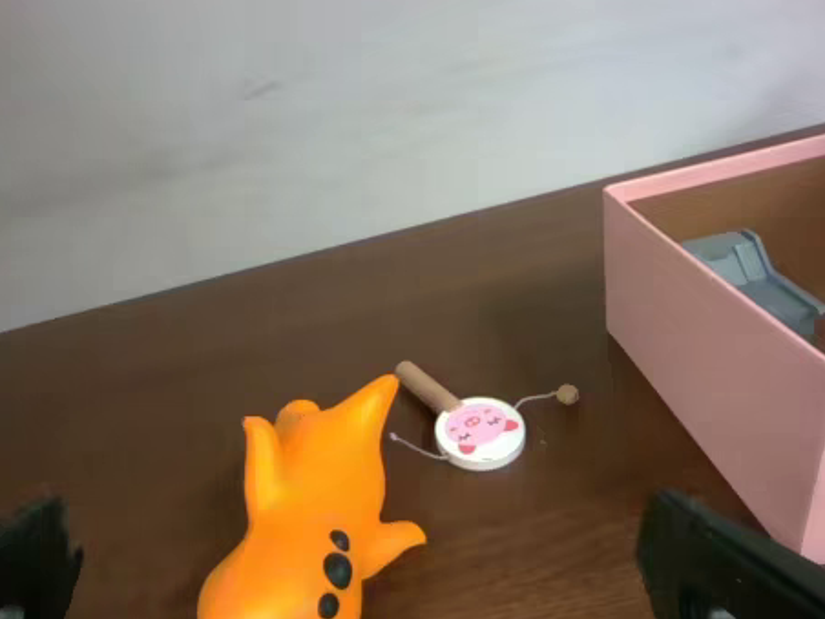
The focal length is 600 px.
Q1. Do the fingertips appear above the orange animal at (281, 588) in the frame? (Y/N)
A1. Y.

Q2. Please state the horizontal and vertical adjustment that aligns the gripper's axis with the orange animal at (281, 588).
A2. Left 1.1 inches; down 4.3 inches.

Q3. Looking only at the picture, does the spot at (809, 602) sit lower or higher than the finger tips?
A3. Lower.

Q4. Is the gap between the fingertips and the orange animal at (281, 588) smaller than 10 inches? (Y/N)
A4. Y.

